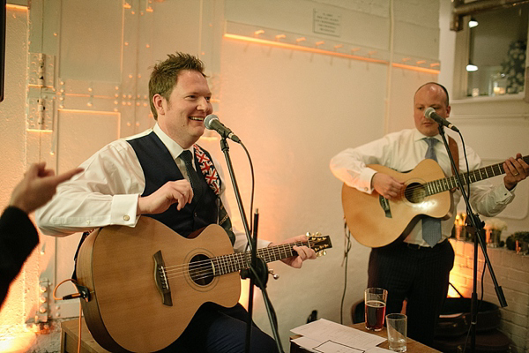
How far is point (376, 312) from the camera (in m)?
2.338
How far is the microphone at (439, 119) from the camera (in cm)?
261.5
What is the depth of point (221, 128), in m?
1.878
